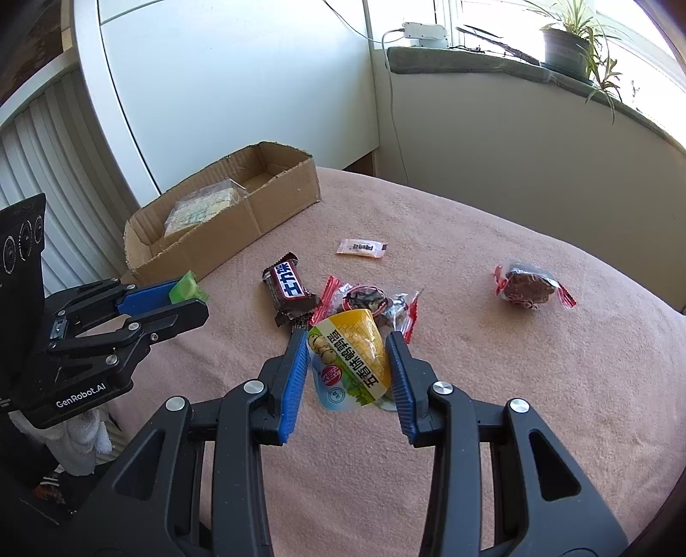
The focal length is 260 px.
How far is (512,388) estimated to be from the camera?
0.15m

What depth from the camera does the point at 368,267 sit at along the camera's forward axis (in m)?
0.25

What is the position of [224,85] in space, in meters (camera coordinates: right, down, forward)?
(-0.203, -0.315, 0.332)

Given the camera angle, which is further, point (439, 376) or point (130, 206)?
point (130, 206)

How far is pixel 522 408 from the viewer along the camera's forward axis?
0.197 feet

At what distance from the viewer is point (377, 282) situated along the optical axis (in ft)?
0.78

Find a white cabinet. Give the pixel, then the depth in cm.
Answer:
(222, 85), 33.0 cm

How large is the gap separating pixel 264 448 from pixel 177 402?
0.12m

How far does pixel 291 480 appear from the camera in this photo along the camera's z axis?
131 millimetres

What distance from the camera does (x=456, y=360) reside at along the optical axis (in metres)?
0.18

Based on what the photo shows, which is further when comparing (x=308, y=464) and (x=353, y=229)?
(x=353, y=229)

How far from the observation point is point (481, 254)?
243mm

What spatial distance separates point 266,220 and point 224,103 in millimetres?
259

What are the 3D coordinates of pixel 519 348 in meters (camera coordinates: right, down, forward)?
(0.141, 0.062, 0.173)

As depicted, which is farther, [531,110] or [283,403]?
[531,110]

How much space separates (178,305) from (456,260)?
0.24 metres

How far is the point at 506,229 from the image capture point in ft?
0.85

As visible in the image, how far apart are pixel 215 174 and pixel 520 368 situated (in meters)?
0.47
